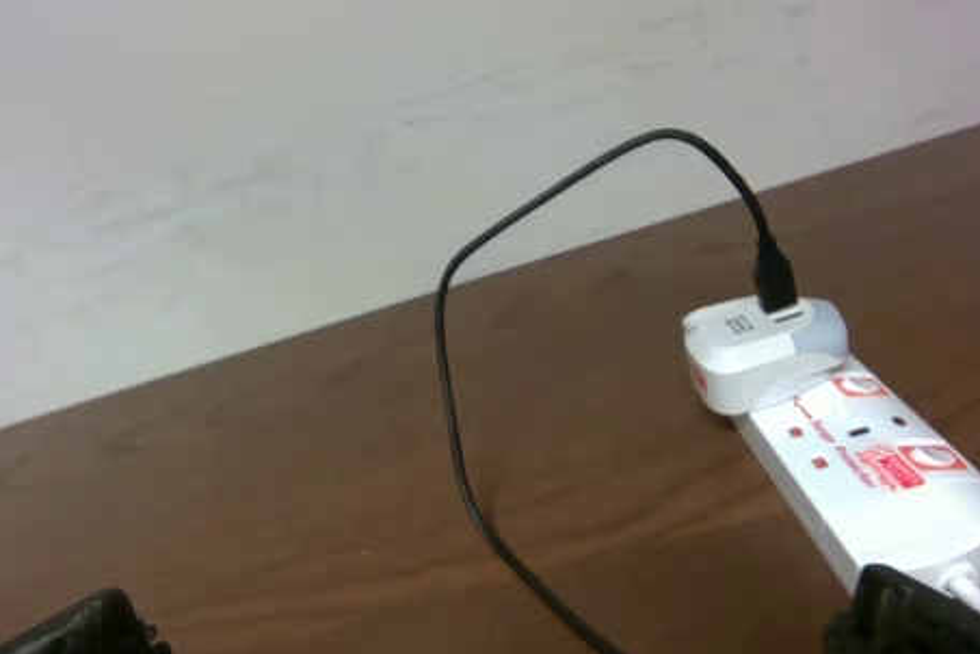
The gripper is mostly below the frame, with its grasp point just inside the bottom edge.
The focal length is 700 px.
Q: Distance from the jaw tips to the narrow white power-strip socket located at 872,464 along the approach axis? Roughly is fine. Write numbers in words.
A: seven inches
Q: How far is the narrow white power-strip socket located at 872,464 displaced sideways from the gripper fingers? Roughly is fine. Write numbers in words.
A: right: six inches
